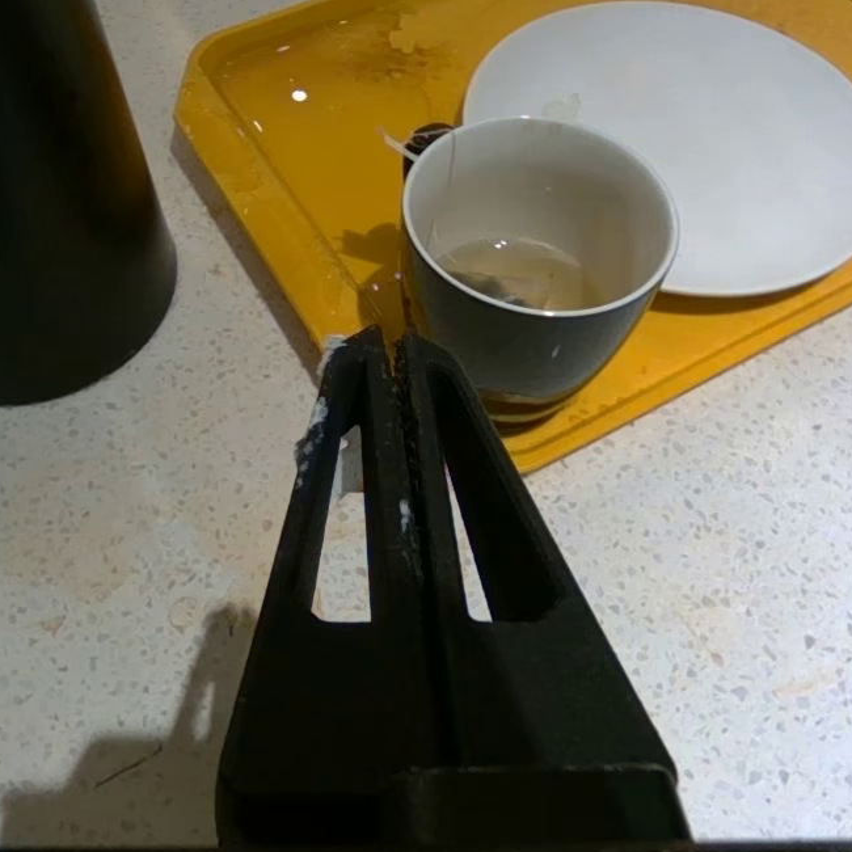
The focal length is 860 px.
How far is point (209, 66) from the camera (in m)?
0.460
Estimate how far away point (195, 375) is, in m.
0.370
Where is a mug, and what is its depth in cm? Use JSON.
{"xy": [540, 214], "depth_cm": 33.1}
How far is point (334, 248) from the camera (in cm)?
40.4
